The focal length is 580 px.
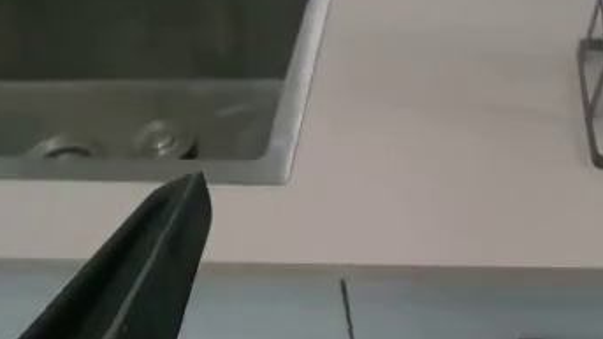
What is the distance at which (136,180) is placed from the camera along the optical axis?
1.444 ft

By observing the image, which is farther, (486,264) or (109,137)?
(109,137)

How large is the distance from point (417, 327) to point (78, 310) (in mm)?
380

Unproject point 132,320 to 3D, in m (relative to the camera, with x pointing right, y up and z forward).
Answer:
(-0.026, -0.024, 0.091)

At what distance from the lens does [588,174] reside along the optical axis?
0.385 metres

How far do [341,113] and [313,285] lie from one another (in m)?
0.144

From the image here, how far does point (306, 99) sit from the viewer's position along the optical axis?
480 mm

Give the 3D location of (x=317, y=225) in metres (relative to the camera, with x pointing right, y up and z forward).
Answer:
(0.011, -0.038, 0.385)

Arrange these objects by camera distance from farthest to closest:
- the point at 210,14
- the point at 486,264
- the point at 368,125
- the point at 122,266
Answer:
the point at 210,14 → the point at 368,125 → the point at 486,264 → the point at 122,266

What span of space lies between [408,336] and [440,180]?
137mm

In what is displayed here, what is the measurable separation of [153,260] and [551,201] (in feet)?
1.095

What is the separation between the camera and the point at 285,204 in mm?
402

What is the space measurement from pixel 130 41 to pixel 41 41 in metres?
0.127

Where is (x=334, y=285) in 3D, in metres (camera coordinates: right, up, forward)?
(0.023, -0.081, 0.395)

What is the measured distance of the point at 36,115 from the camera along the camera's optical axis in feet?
2.799

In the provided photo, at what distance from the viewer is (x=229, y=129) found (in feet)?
2.564

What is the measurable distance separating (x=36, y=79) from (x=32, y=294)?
522 millimetres

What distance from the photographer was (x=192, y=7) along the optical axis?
77.1cm

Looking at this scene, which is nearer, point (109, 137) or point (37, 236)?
point (37, 236)

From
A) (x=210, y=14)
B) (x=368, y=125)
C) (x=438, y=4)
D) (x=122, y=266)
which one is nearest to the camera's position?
(x=122, y=266)

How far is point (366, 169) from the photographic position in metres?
0.415

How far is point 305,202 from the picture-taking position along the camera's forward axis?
40.0 cm

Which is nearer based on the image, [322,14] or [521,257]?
[521,257]
